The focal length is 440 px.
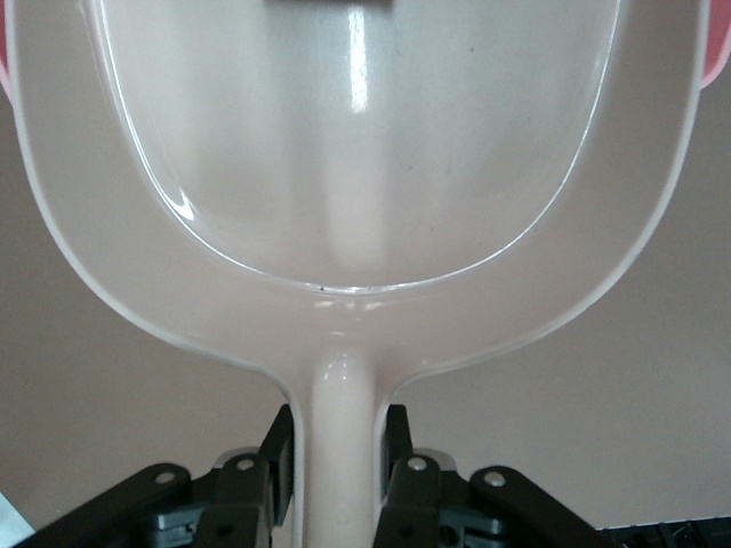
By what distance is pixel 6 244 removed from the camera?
33.3cm

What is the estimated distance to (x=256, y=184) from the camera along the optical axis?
0.187 m

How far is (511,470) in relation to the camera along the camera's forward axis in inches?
4.44

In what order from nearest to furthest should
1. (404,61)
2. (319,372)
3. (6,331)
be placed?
(319,372) → (404,61) → (6,331)

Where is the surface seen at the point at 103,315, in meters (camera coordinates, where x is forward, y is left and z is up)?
(0.367, 0.222, -0.031)

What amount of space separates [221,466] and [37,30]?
153 millimetres

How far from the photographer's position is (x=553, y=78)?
0.170m

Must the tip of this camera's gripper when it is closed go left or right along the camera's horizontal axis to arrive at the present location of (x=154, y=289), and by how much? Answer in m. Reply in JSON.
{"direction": "left", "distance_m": 0.066}

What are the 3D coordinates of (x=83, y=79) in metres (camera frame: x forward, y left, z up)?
(0.161, 0.105, 0.074)

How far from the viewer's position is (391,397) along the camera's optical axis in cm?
14.9

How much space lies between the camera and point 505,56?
17.0cm

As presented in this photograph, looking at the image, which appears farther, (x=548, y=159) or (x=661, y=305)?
(x=661, y=305)

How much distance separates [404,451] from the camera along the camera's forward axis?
4.95 inches

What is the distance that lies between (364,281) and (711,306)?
14.49 inches

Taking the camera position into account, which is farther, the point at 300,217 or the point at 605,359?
the point at 605,359

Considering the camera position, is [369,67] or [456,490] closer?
[456,490]

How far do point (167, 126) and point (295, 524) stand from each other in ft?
0.516

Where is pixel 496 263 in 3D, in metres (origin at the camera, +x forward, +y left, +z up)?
(0.183, -0.053, 0.007)

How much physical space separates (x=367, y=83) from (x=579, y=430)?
436mm

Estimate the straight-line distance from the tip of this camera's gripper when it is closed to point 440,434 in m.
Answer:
0.316

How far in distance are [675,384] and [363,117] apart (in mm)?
438

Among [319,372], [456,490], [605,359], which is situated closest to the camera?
[456,490]

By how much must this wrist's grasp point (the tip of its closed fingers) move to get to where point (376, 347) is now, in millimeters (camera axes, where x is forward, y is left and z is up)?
(2, -13, 37)

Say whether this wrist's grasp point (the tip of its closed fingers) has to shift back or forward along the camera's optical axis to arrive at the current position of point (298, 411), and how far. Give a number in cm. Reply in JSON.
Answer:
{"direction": "back", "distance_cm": 2.2}

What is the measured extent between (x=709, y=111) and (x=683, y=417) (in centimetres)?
31.8

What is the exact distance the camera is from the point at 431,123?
7.13 inches

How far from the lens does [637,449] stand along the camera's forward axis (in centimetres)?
48.3
